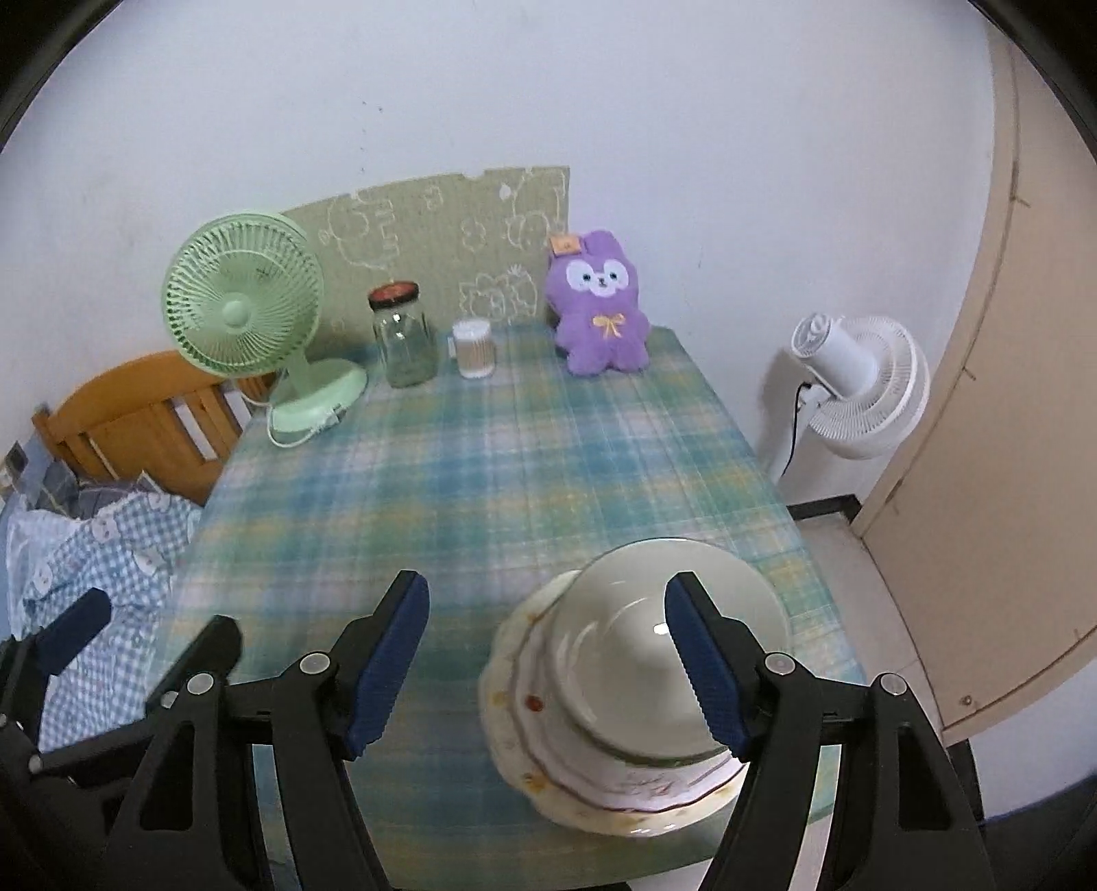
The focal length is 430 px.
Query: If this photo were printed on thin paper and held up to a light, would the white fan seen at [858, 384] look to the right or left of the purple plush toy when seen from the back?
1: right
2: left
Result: 2
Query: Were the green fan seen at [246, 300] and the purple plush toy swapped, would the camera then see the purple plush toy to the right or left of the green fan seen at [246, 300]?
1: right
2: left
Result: 2
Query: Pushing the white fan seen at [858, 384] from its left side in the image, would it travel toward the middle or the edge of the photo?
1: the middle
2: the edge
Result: 2
